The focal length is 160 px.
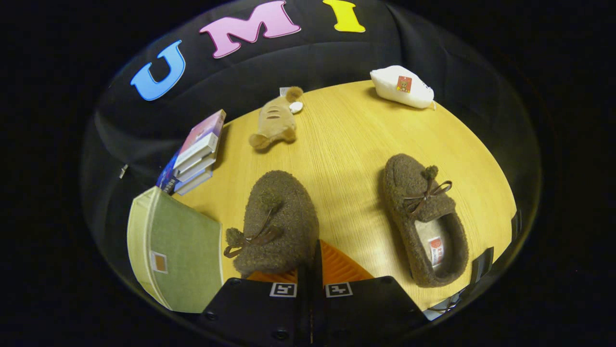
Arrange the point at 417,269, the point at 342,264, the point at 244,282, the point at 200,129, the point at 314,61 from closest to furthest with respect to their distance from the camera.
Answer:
the point at 244,282
the point at 342,264
the point at 417,269
the point at 200,129
the point at 314,61

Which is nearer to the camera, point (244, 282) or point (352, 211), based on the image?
point (244, 282)

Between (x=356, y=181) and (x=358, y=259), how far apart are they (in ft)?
0.487

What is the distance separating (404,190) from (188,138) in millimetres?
626

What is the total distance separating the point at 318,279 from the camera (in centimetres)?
8.0

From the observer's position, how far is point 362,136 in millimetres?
329

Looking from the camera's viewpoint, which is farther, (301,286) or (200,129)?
(200,129)

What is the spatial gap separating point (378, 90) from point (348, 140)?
0.236m

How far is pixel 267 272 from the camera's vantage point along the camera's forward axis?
86 mm

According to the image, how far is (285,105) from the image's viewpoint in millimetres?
403

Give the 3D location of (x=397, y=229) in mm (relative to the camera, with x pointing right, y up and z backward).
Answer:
(127, -84, -201)

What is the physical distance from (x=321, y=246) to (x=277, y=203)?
6.1cm

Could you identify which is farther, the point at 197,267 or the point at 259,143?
the point at 259,143

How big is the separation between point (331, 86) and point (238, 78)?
0.385 m

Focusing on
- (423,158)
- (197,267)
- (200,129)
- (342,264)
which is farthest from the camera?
(200,129)

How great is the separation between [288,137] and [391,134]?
238 mm

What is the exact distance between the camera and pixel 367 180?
0.866 ft

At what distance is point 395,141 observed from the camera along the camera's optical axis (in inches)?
11.65

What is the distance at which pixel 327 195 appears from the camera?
0.270 metres

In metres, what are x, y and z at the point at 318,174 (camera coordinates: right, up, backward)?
(0.013, 0.012, -0.302)

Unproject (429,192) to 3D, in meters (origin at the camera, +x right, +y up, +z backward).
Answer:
(0.137, -0.017, -0.147)

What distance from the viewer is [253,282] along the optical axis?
66 mm

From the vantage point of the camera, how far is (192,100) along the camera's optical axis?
449 mm
